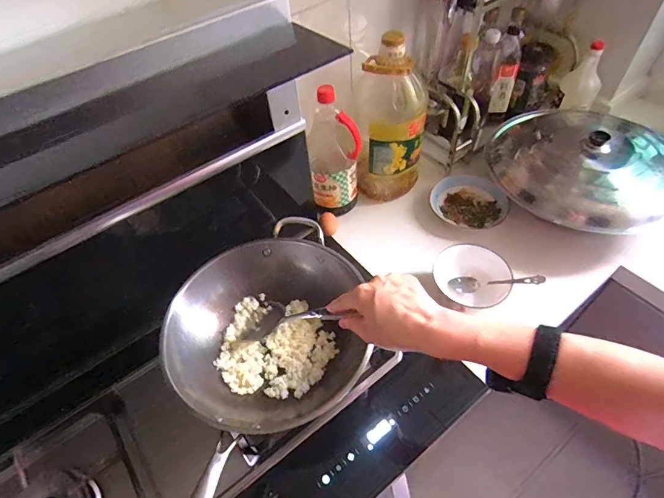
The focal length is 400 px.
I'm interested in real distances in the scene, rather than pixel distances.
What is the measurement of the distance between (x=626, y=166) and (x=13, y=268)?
4.127 ft

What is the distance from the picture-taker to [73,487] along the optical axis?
59.3cm

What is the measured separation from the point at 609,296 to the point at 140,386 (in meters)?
0.954

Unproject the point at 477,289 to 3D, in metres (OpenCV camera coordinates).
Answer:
(0.276, 0.078, 0.748)

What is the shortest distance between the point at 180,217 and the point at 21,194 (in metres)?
0.295

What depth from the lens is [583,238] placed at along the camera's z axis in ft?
2.576

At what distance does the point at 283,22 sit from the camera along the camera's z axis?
0.590 metres

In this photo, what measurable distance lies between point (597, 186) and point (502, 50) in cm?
38.2

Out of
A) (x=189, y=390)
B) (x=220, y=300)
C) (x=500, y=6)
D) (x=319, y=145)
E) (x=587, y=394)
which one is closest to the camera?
(x=587, y=394)

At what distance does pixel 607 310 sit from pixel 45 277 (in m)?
1.215

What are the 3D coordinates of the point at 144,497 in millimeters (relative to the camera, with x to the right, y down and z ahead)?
(-281, 373, 587)

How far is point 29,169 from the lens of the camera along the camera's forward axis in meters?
0.775

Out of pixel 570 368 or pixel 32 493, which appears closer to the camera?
pixel 570 368

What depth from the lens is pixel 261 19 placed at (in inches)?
24.16

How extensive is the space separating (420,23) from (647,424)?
32.25 inches

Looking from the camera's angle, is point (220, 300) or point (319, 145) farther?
point (319, 145)

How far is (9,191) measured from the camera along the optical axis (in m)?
0.766

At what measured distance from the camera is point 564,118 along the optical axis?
0.947 meters

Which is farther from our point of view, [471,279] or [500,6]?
[500,6]

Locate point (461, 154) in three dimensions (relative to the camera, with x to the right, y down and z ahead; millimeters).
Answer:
(326, -237, 1001)

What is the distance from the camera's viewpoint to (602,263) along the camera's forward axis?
818 mm

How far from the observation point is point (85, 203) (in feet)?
2.780

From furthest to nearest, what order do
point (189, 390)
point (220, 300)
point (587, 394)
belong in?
1. point (220, 300)
2. point (189, 390)
3. point (587, 394)
